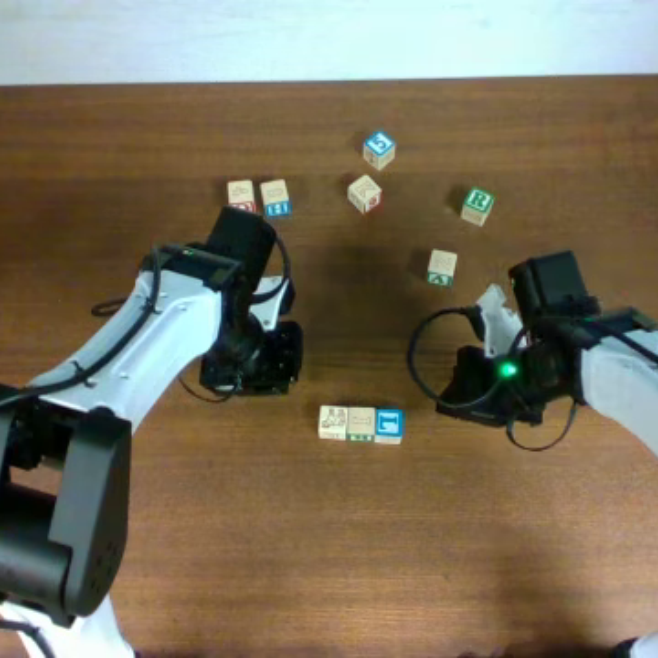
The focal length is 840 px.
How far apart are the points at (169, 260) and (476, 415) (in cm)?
33.5
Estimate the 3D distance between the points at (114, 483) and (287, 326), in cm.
36.3
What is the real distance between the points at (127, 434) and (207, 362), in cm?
35.5
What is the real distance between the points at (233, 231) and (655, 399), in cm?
37.5
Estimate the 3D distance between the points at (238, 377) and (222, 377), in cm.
2.4
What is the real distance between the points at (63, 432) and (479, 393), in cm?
42.4
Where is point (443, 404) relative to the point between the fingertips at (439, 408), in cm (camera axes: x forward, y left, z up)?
-1.3, -0.2, 0.5
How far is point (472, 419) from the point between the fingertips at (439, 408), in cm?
8.7
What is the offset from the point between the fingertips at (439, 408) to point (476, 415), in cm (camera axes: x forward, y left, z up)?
-9.6, -2.4, 0.2
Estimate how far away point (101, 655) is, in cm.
61.6
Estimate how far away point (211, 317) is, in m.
0.63
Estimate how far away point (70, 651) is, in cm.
56.2
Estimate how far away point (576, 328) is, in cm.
66.7
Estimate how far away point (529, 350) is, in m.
0.78
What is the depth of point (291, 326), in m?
0.82
